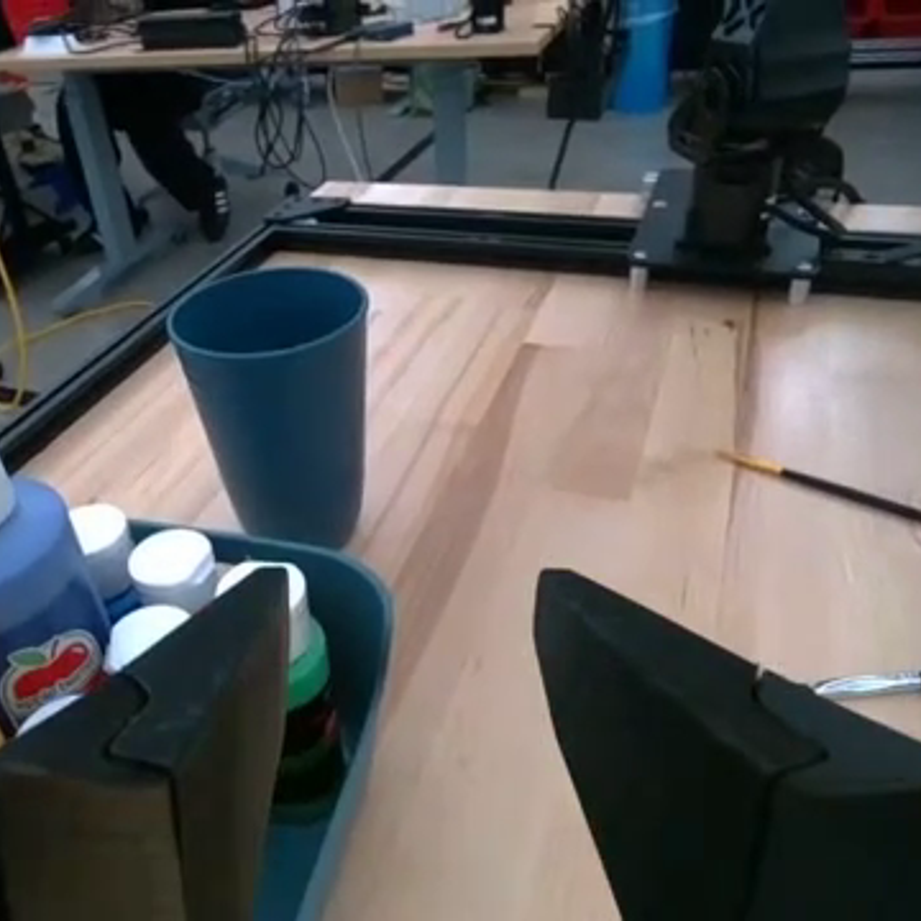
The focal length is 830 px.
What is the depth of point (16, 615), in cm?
21.3
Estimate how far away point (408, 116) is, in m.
3.68
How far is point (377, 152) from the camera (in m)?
3.45
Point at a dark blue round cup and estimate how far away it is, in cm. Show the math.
Location: (269, 328)
Edges: (199, 405), (365, 408)
Size in the image = sqrt((365 - 199)^2 + (408 - 405)^2) = 166 px
Real size: about 7.1 cm
Depth = focal length * real size / size in the image = 830 * 7.1 / 166 = 35.5 cm
